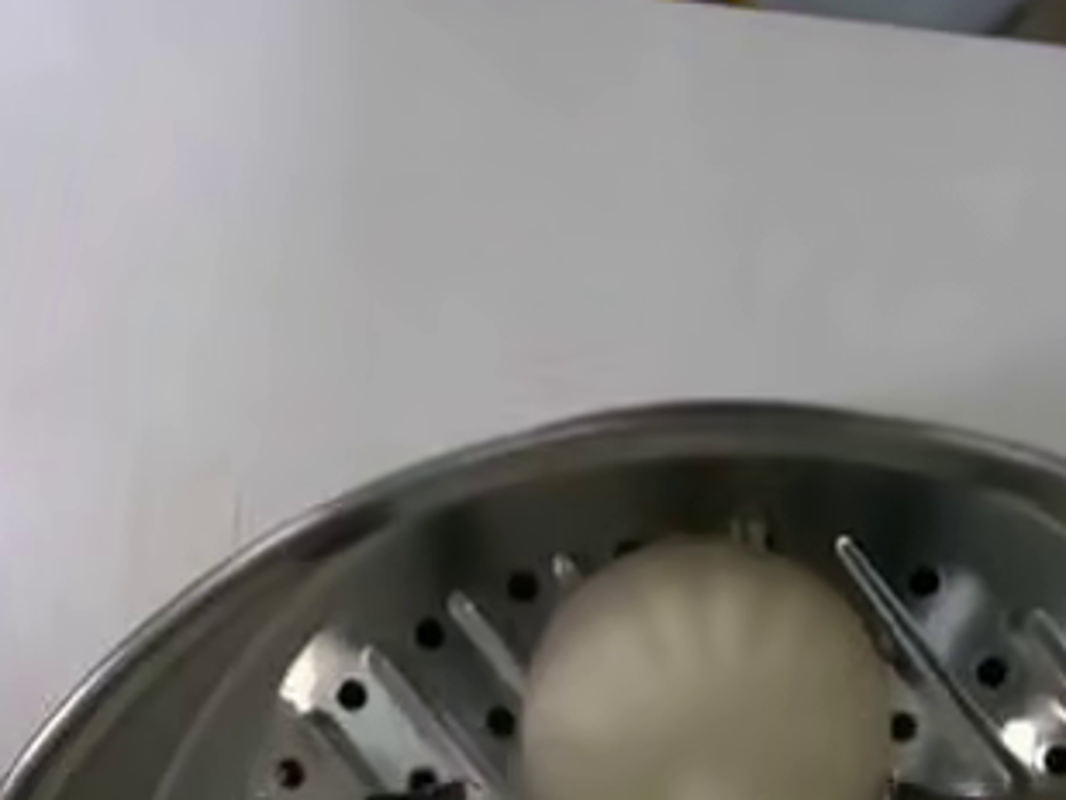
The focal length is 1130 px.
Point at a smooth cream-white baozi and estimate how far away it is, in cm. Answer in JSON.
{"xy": [705, 729], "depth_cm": 20.6}
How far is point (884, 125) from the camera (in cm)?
38.0
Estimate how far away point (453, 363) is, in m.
0.391
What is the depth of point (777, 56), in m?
0.380
